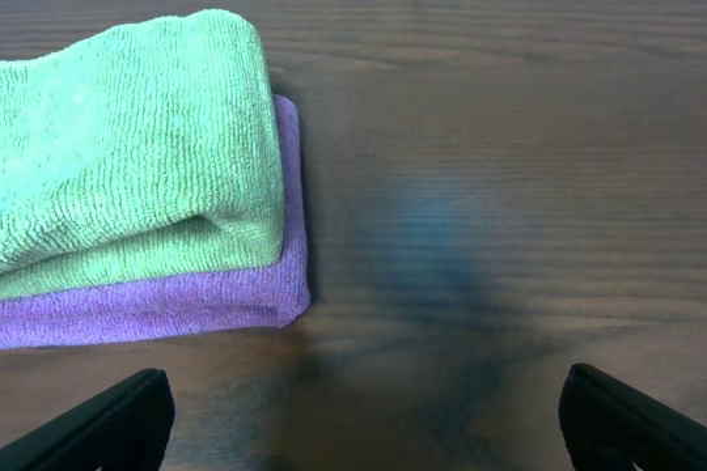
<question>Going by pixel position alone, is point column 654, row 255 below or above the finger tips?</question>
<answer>above</answer>
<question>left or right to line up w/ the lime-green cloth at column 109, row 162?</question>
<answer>left</answer>
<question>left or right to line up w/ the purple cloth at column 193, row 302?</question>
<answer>left</answer>
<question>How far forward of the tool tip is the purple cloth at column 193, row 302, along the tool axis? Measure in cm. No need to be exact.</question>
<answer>7 centimeters</answer>
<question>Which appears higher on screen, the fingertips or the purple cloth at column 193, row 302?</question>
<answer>the purple cloth at column 193, row 302</answer>
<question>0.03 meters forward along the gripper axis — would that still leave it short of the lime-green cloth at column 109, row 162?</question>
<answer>yes</answer>
